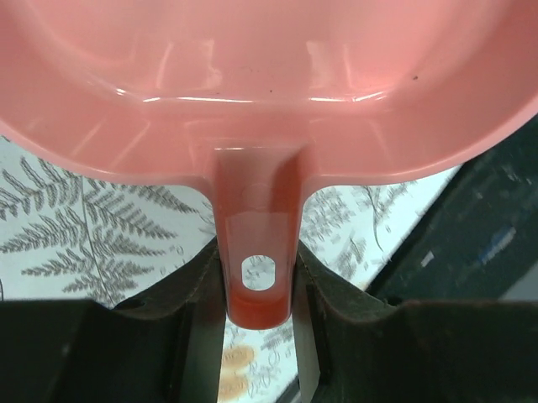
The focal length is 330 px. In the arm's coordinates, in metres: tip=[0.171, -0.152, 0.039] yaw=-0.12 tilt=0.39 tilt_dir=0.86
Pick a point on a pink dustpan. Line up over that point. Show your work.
Pink dustpan: at (258, 104)
Spot straight below the gripper: (259, 244)
Offset right in the picture ≈ 0.001 m
Offset up in the picture ≈ 0.062 m
Picture right, in the arm's axes = (cos(yaw), sin(yaw)) = (cos(-0.12), sin(-0.12)) = (0.993, -0.120)
Picture up, in the arm's axes = (-sin(yaw), cos(yaw)) = (0.120, 0.993)
Move = offset right × picture right + offset up × picture up = 0.001 × (0.993, -0.120) + 0.062 × (0.120, 0.993) = (0.008, 0.061) m
Target = tip + move = (0.171, -0.152) + (0.008, 0.061) = (0.179, -0.091) m
Distance to move = √(0.008² + 0.061²) = 0.062 m
Lined up already (within 0.02 m)? 0.062 ≥ 0.02, so no
